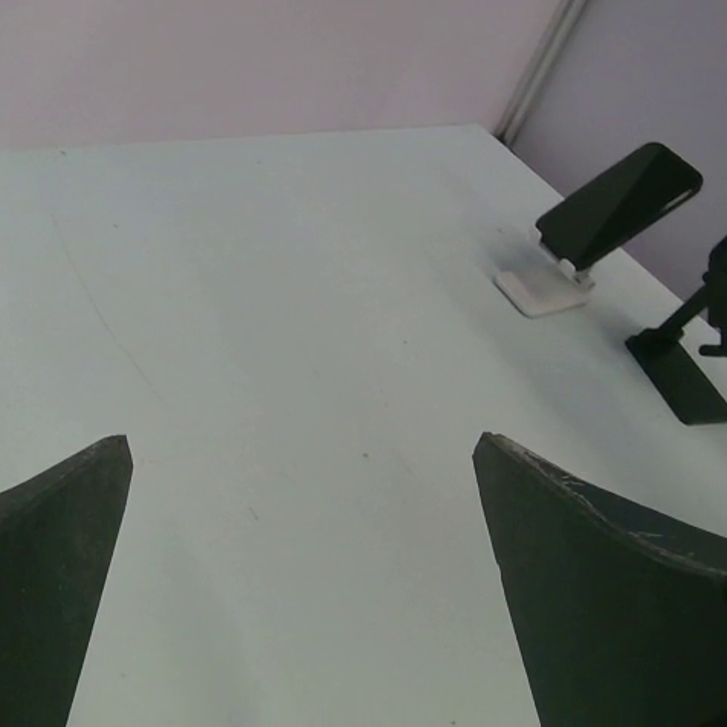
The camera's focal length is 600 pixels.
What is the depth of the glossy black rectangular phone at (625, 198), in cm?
57.0
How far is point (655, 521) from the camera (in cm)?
8.9
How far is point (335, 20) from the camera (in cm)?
67.7
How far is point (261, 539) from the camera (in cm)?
40.5
